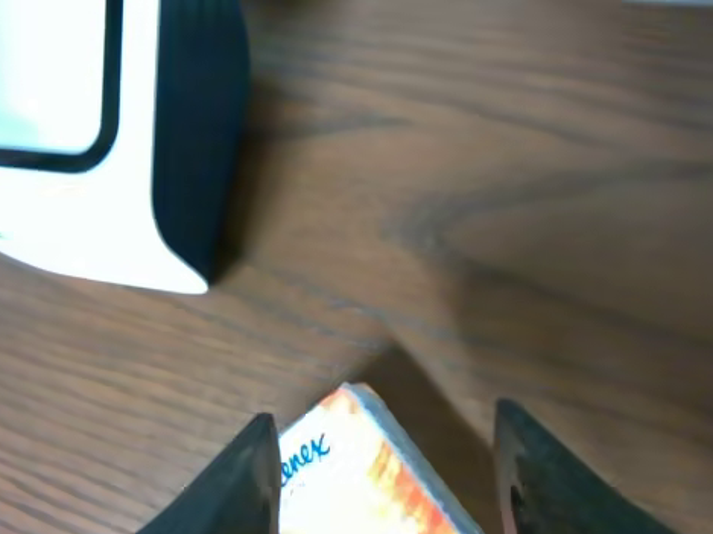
Camera's view: is rightward or leftward the way to push the scanner located at (60, 137) so it ends up touching the packet located at (365, 487)?
=> rightward
Is it wrong to say the packet located at (365, 487) isn't to the left of the scanner located at (60, 137)?
=> no
